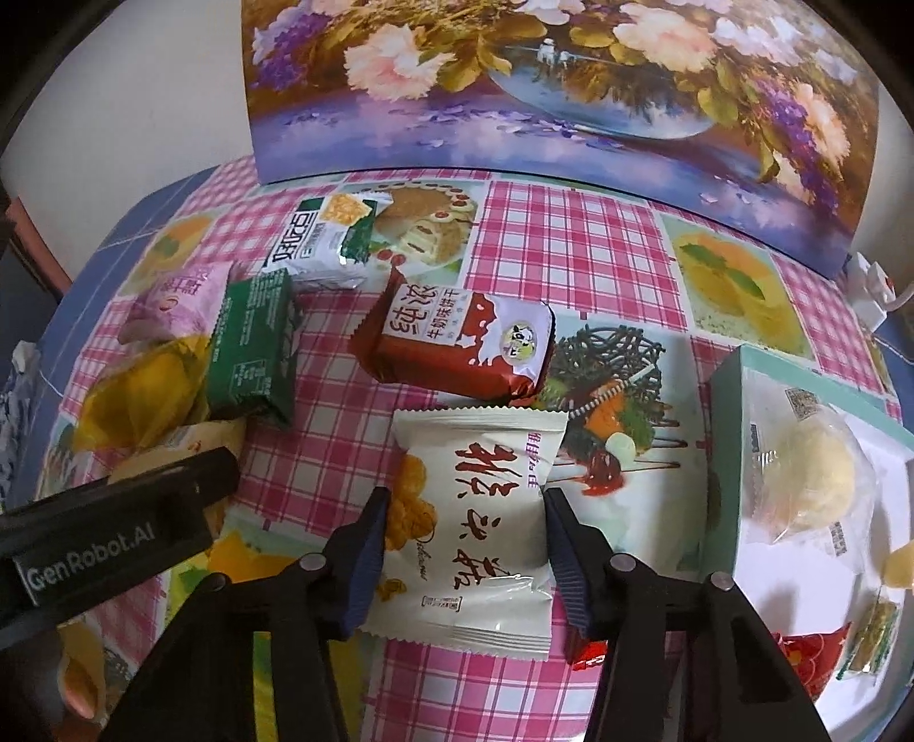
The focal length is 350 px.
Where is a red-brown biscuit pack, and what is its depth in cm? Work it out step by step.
Location: (463, 343)
Opposite edges: (362, 321), (549, 361)
Size in the image = sqrt((549 - 362)^2 + (361 - 321)^2) = 191 px
True size ≈ 7.7 cm
Distance from the camera = focal length * true size / size in the image = 350 * 7.7 / 191 = 14.1 cm
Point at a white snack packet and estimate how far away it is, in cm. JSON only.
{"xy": [477, 537], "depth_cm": 10.5}
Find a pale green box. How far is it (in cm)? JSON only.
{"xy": [729, 457], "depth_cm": 10.9}
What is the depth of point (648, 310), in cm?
16.7
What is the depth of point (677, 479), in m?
0.13
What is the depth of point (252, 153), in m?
0.32
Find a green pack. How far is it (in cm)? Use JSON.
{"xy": [255, 349], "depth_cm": 13.7}
